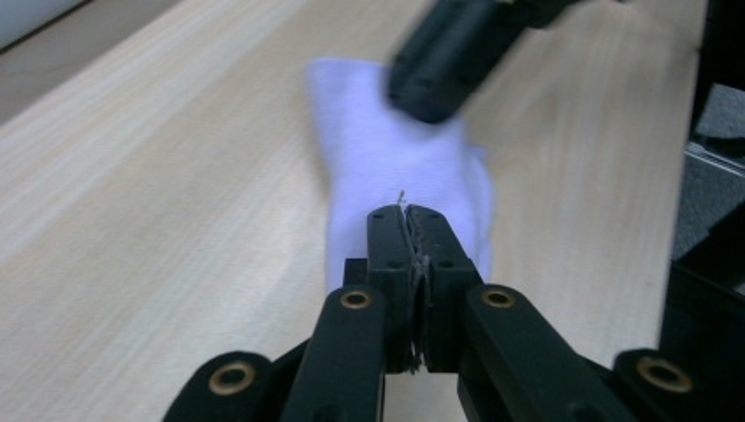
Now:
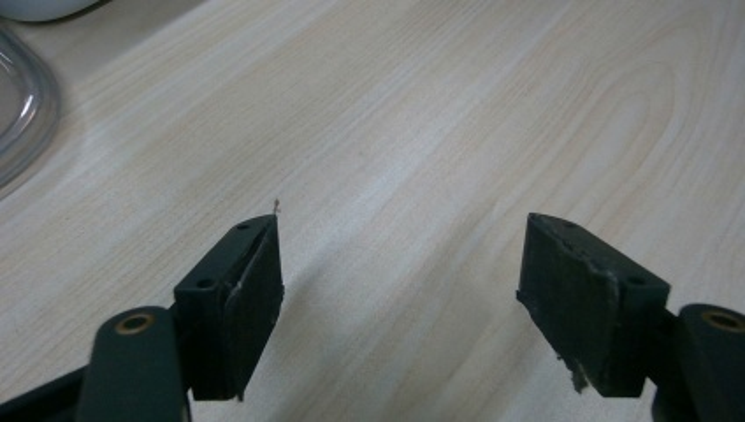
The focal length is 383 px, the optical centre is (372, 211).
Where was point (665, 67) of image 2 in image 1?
[493, 230]
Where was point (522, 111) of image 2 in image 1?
hidden
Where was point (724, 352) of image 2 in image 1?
on the gripper
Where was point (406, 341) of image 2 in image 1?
out of view
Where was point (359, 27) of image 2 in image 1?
[118, 226]
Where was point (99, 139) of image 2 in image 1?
out of view
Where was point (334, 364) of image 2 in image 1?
out of view
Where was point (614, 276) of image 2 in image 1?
on the gripper
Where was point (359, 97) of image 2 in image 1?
[106, 344]
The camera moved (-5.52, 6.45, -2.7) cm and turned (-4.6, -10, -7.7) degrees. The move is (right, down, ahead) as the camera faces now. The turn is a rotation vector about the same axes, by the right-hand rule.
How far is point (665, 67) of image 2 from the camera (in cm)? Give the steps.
Match in image 1: (493, 230)
Lens distortion: small
Corrected for the turn = (493, 230) rotated by (4.6, 10, 7.7) degrees = (569, 221)
Disparity in y = 221 - 67 = 154 px
Pixels from centre = 221 - 211 = 10 px
Depth = (focal length * move down - pixels from centre * move ahead) / disparity = (383 * 6.45 - 10 * (-2.7)) / 154 = (2470.35 - (-27)) / 154 = 2497.35 / 154 = 16.2 cm
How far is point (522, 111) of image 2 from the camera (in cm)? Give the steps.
Match in image 1: hidden, so can't triangulate
Estimated depth ~ 14.9 cm
